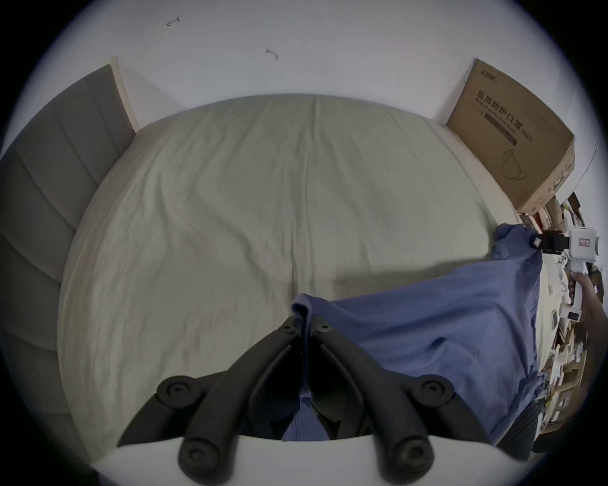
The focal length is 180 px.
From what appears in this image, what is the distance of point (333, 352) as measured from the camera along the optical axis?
0.225ft

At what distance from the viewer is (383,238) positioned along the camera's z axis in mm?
234

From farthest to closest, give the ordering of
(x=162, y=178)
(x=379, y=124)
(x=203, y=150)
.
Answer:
(x=379, y=124) > (x=203, y=150) > (x=162, y=178)

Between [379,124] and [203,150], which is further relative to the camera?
[379,124]

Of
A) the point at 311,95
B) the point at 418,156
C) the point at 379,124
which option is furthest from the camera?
the point at 311,95

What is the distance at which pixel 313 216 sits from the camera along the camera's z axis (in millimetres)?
242

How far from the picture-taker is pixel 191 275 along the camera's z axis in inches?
7.47

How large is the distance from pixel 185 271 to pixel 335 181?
257 mm

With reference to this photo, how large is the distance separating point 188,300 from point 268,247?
0.385ft

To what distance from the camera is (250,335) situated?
16.7 centimetres

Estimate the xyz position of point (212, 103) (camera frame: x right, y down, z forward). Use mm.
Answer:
(-337, -518, 476)

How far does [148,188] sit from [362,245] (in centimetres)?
39.8

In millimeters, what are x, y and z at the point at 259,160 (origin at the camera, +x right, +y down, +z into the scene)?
(-80, -148, 293)

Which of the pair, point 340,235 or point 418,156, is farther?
point 418,156

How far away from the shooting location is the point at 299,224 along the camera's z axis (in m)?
0.234

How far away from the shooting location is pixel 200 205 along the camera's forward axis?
0.239 meters

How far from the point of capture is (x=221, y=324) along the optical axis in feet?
0.553

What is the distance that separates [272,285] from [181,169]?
0.964 feet

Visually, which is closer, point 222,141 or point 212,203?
point 212,203

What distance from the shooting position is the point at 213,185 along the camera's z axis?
0.260 m

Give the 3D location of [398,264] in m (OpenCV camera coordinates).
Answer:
(0.125, 0.027, 0.218)

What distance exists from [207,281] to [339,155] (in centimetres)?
31.0

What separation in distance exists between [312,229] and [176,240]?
0.190 m
